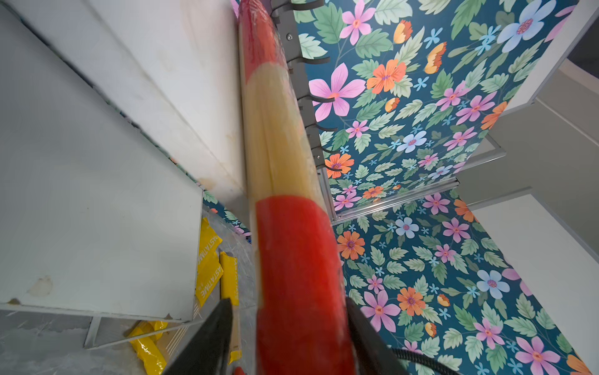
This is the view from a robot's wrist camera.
What distance separates the surface at x=220, y=332 from the camera, in mm?
Answer:
77 mm
How much depth separates the surface at x=50, y=126 from the surface at x=120, y=354, in mm?
Answer:
147 mm
Distance of the surface at x=194, y=158 from the lens, in mm?
Answer:
70 mm
closer to camera: the surface at x=349, y=226 or the surface at x=401, y=65?
Answer:
the surface at x=401, y=65
Please report the distance between the lens and the surface at x=199, y=138. Report lengths in mm.
Answer:
65 mm
